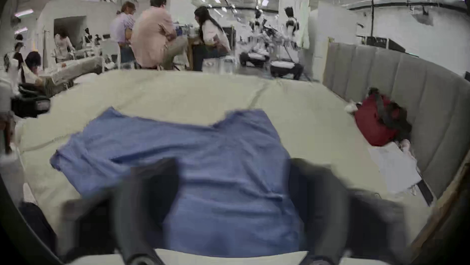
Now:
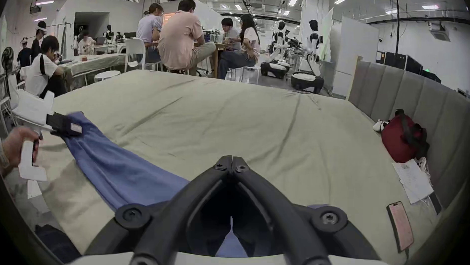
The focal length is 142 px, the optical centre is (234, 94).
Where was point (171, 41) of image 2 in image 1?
[141, 38]
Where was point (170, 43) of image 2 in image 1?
[140, 41]
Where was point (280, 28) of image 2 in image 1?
[256, 18]
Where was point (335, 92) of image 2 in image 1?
[315, 77]
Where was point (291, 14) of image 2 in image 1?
[270, 3]
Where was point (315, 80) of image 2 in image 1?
[294, 67]
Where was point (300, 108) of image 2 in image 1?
[265, 94]
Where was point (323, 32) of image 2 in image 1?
[300, 19]
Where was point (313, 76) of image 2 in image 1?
[292, 64]
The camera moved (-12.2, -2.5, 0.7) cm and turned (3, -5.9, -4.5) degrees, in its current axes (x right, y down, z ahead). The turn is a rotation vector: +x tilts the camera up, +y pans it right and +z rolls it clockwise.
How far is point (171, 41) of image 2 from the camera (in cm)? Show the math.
Match in image 1: (141, 38)
Lens distortion: too large to triangulate
Estimated depth ≈ 132.7 cm
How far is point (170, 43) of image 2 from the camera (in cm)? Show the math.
Match in image 1: (140, 41)
Lens distortion: too large to triangulate
Estimated depth ≈ 133.4 cm
